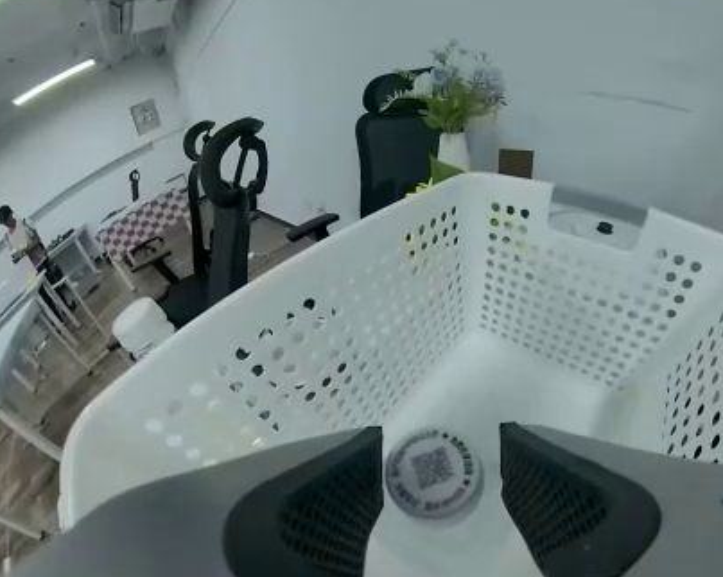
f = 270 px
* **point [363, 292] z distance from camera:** 7.9 in
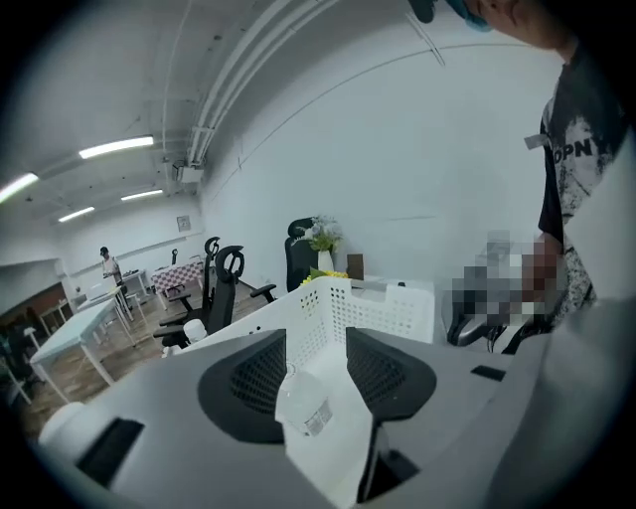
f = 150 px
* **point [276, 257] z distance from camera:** 74.5 in
